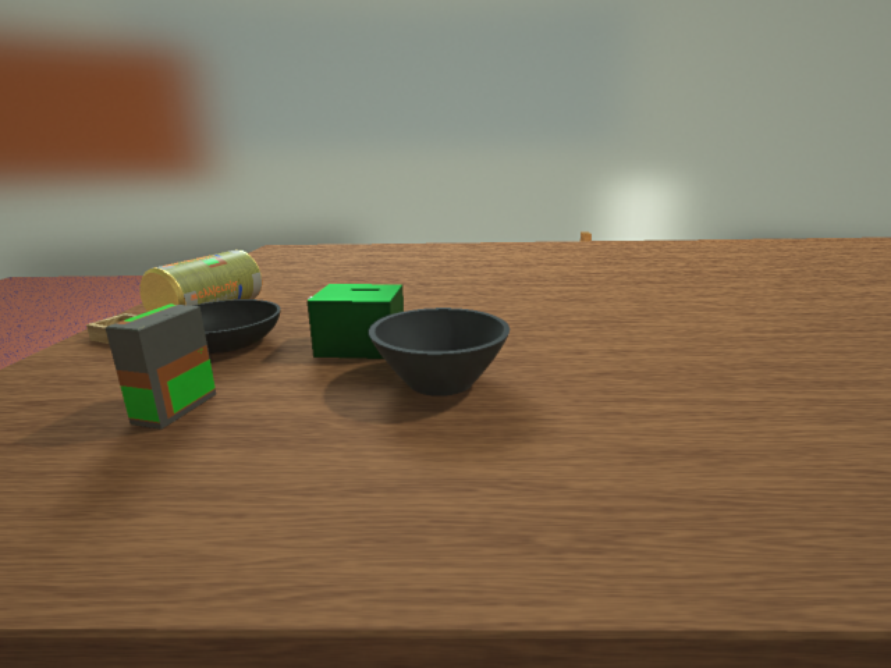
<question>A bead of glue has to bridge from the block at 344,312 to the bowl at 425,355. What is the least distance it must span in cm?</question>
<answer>1</answer>
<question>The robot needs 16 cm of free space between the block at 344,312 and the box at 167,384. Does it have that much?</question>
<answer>Nope.</answer>
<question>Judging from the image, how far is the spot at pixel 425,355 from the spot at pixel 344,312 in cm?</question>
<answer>13</answer>
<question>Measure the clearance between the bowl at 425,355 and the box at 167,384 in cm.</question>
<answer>12</answer>
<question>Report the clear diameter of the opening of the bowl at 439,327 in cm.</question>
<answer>10</answer>
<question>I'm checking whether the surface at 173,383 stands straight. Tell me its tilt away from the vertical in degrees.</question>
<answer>0</answer>
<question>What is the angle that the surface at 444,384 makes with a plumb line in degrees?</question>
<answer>35</answer>
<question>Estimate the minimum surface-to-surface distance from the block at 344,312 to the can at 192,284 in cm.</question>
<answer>15</answer>
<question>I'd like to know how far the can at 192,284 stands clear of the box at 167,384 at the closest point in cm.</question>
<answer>16</answer>
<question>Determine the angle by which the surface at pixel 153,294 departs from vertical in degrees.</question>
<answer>0</answer>
